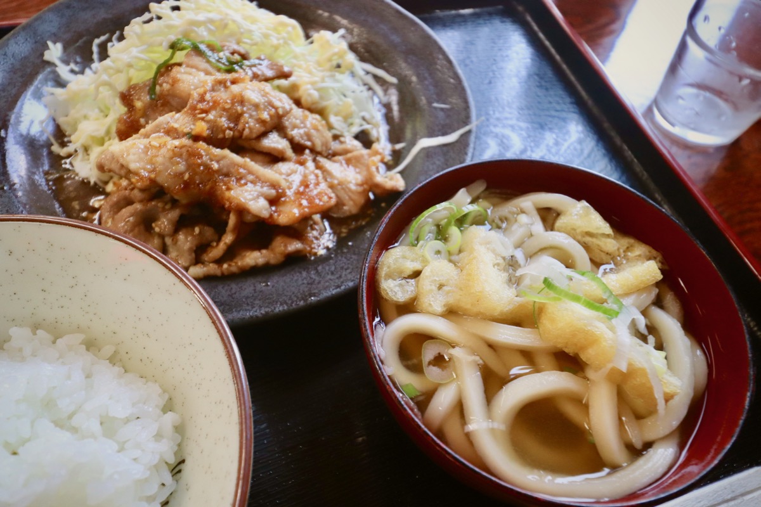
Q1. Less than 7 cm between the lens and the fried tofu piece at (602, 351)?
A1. No

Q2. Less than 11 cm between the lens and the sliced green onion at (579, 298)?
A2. No

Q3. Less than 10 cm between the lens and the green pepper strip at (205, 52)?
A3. No

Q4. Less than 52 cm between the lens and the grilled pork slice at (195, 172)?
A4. Yes

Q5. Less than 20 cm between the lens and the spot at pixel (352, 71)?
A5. No

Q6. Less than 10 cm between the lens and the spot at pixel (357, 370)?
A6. No

